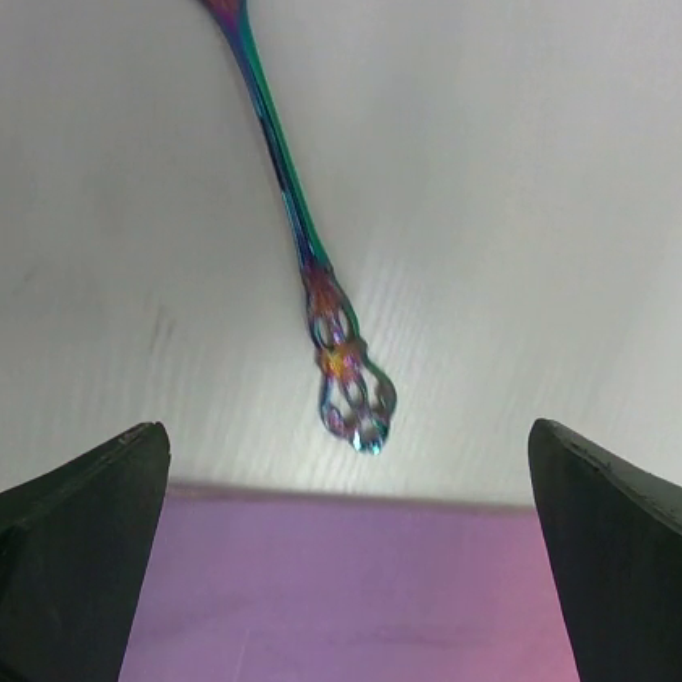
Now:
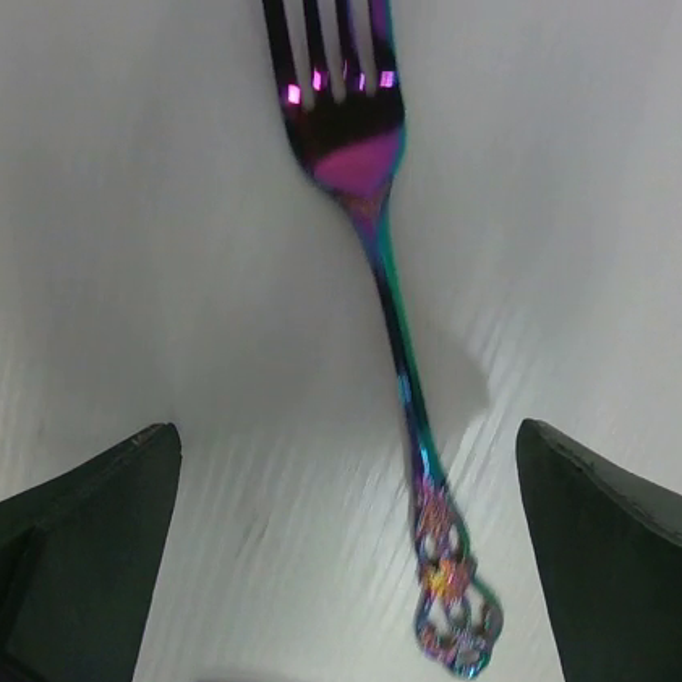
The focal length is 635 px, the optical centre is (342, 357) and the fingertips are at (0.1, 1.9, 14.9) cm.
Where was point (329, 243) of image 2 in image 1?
[197, 40]
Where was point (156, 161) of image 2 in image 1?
out of view
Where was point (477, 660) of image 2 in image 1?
[378, 435]
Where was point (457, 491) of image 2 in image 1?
[340, 275]
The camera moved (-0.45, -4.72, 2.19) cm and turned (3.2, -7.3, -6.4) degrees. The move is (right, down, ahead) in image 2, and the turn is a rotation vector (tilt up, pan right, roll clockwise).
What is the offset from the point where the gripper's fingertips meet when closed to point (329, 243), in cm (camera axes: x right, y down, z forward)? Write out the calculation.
Same point in image 1: (197, 40)
Lens distortion: small
With the camera's turn undone = (197, 40) rotated by (-3.2, 7.3, 6.4) degrees = (315, 79)
Disparity in y = 79 − 243 = -164 px
Pixels from centre = 79 − 357 = -278 px
Depth = (focal length × move down − pixels from centre × move ahead) / disparity = (635 × (-4.72) − (-278) × 2.19) / (-164) = (-2997.2 − (-608.82)) / (-164) = -2388.38 / (-164) = 14.6 cm
Right of the camera = (x − centre x) × depth / focal length = (329 − 342) × 14.6 / 635 = -0.3 cm
Down from the camera = (y − centre y) × depth / focal length = (243 − 357) × 14.6 / 635 = -2.6 cm
From the fingertips = (right, down, depth) − fingertips = (-0.3, -2.6, 14.6) − (0.1, 1.9, 14.9) = (-0.4, -4.5, -0.3) cm
Is that point where the fingertips would close? no
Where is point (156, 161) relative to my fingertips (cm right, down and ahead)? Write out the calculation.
Same point in image 1: out of view, so can't triangulate
Depth ≈ 13.2 cm
Right of the camera = (x − centre x) × depth / focal length = (156 − 342) × 13.2 / 635 = -3.9 cm
Down from the camera = (y − centre y) × depth / focal length = (161 − 357) × 13.2 / 635 = -4.1 cm
From the fingertips = (right, down, depth) − fingertips = (-3.9, -4.1, 13.2) − (0.1, 1.9, 14.9) = (-4.0, -6.0, -1.7) cm
Is that point where the fingertips would close? no
